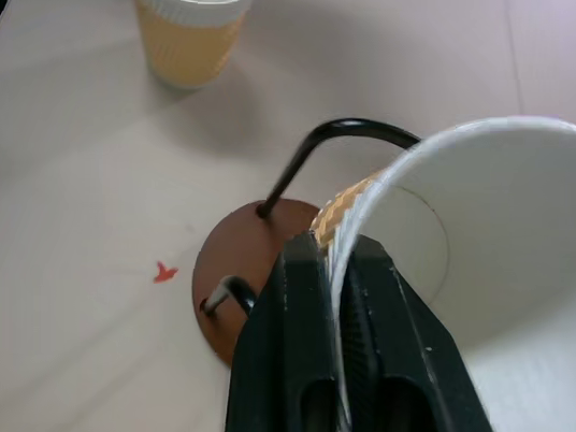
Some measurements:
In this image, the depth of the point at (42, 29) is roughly 0.258 m.
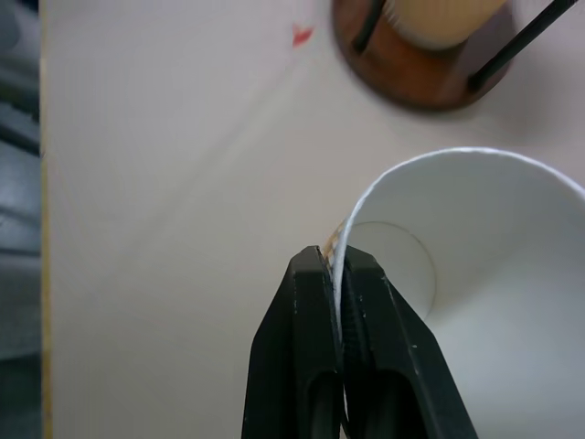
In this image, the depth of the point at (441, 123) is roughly 0.198 m.
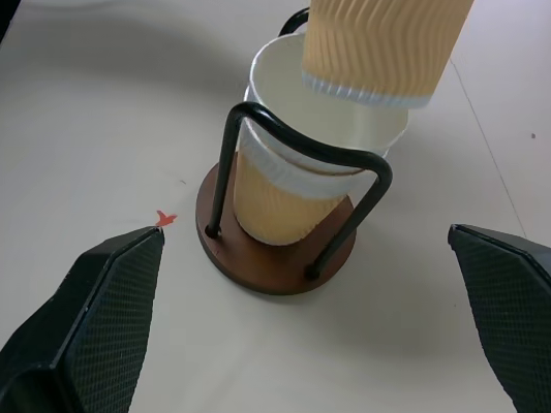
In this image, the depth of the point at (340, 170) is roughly 0.173 m.
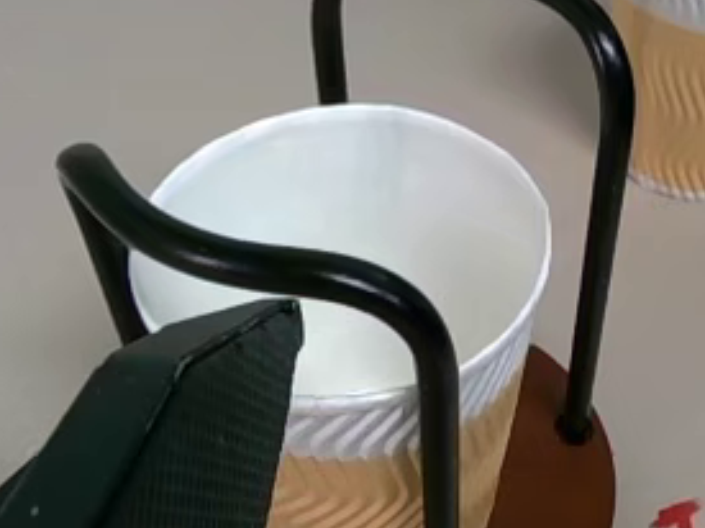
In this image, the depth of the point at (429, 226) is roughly 0.203 m.
